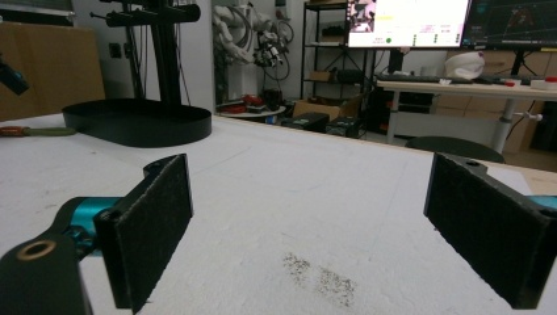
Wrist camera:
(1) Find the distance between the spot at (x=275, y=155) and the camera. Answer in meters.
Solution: 0.373m.
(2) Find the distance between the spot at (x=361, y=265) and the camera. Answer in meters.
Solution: 0.184m.
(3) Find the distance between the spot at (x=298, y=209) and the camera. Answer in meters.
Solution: 0.251m.
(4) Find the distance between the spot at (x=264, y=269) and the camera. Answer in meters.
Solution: 0.180m.
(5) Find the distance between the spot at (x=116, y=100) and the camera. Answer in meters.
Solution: 0.587m.
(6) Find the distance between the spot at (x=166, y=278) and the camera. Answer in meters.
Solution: 0.171m.
